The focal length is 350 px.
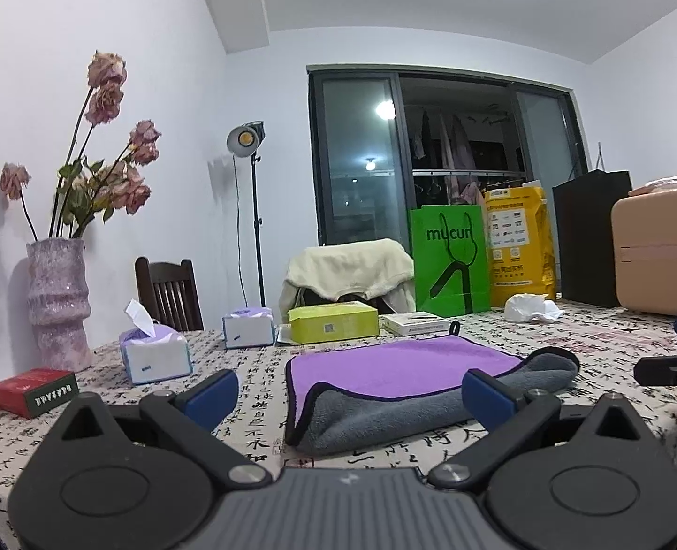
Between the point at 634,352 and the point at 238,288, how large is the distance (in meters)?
1.926

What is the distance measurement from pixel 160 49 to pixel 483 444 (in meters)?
1.595

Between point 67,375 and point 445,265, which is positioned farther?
point 445,265

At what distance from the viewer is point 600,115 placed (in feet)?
7.775

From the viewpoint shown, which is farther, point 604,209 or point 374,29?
point 374,29

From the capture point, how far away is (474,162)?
136.75 inches

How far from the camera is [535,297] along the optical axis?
2.000 feet

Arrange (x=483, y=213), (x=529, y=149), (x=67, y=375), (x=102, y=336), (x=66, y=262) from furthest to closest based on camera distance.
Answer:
(x=529, y=149) → (x=483, y=213) → (x=102, y=336) → (x=66, y=262) → (x=67, y=375)

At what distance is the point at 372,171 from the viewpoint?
2.365 m

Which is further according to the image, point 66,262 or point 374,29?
point 374,29

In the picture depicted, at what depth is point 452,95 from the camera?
10.149 ft

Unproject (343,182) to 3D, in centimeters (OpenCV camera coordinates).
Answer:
(3.3, -63.6, 235.6)

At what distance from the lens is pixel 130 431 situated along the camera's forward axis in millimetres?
80

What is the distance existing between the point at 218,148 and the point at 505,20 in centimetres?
243.2

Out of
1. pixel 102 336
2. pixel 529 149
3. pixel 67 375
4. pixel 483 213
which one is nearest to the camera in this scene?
pixel 67 375

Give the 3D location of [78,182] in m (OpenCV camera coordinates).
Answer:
(-0.465, -0.168, 0.484)

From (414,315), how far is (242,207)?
5.042ft

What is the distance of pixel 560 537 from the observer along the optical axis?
0.034m

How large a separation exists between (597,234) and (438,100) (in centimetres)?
314.2

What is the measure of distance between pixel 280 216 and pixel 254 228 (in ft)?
0.918

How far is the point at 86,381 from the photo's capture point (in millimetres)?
433

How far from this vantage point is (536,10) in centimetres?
182.9

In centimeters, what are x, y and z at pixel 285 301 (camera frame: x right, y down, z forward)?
(-24.3, 12.0, 159.5)
